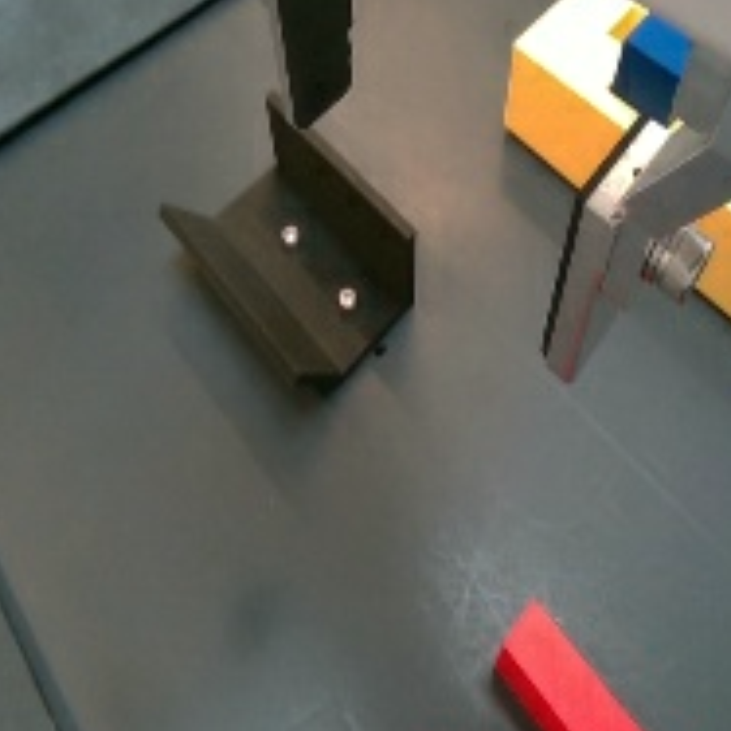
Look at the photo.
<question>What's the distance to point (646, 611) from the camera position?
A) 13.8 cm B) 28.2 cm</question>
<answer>B</answer>
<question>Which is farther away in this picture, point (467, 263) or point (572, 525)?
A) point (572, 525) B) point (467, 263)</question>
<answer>B</answer>
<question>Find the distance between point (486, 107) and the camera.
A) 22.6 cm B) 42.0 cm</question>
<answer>B</answer>
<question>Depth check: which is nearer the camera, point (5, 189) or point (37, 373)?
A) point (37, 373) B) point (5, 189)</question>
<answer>A</answer>
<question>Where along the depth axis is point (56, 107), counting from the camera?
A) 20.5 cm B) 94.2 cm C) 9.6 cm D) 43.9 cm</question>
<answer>D</answer>
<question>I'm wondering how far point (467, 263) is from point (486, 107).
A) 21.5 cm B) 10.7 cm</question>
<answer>B</answer>
